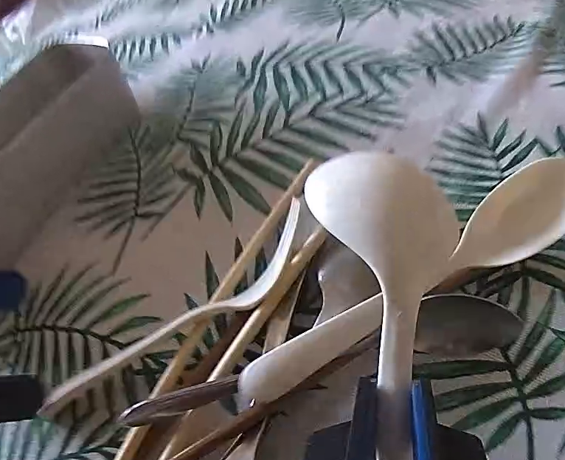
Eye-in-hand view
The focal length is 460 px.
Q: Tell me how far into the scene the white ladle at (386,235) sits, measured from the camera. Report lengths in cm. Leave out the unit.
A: 12.9
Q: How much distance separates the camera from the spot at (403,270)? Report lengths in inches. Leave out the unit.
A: 4.9
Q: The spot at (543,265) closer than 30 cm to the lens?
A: Yes
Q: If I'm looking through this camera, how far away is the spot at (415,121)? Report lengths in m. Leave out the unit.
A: 0.226
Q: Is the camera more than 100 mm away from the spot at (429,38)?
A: Yes
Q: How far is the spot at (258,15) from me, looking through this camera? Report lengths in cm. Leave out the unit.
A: 35.4
